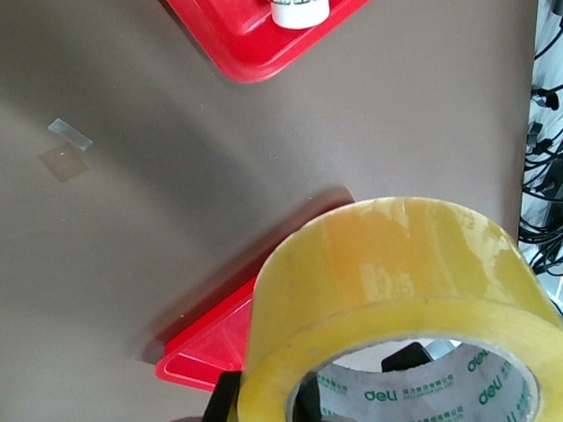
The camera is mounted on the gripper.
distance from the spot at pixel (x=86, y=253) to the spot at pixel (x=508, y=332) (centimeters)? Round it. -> Best guess: 38 centimeters.
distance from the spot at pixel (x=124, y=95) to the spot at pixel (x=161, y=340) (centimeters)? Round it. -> Best guess: 34 centimeters.
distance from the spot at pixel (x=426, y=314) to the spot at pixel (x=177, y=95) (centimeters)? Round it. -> Best guess: 29 centimeters.
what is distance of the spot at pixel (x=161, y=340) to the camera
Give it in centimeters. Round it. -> Somewhere near 57 centimeters.
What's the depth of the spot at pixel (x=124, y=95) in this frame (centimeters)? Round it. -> Depth: 33 centimeters.
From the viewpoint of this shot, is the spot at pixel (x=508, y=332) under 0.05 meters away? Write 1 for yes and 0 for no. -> 0
